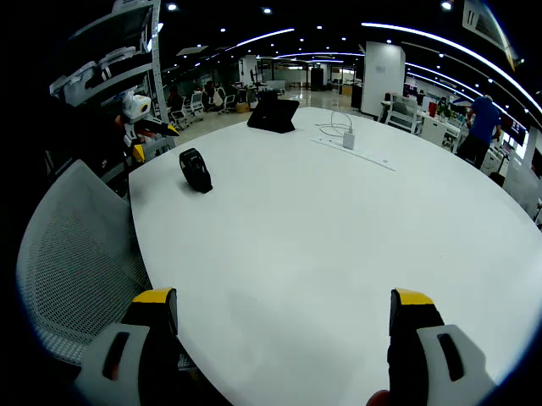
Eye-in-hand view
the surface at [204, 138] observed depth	69cm
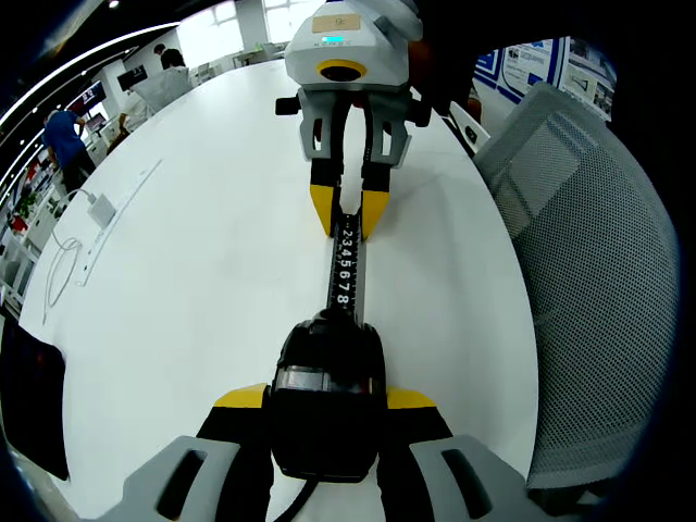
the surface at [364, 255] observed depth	20cm
